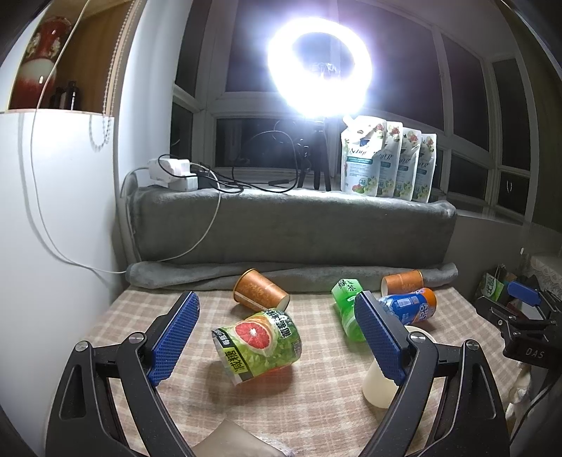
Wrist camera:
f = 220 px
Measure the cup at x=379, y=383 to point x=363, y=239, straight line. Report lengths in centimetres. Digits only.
32.0

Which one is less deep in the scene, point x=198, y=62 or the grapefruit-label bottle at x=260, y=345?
grapefruit-label bottle at x=260, y=345

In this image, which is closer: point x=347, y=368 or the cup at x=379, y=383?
cup at x=379, y=383

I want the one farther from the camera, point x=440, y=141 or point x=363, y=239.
point x=440, y=141

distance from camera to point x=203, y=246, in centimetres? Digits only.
45.0

